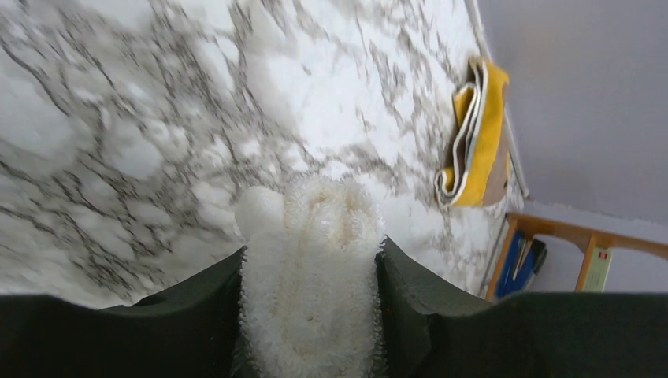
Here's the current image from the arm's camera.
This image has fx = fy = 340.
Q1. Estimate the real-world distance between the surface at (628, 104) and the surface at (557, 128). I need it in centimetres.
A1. Looks like 11.4 centimetres.

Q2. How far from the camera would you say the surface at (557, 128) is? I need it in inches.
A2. Roughly 23.1 inches from the viewpoint.

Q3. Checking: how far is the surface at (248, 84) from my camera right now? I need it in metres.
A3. I'd estimate 0.215 metres.

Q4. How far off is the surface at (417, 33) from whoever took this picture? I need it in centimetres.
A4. Close to 34.2 centimetres.

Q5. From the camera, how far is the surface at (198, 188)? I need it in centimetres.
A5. It's 20.3 centimetres away.

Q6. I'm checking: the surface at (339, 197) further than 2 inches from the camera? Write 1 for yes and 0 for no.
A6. 1

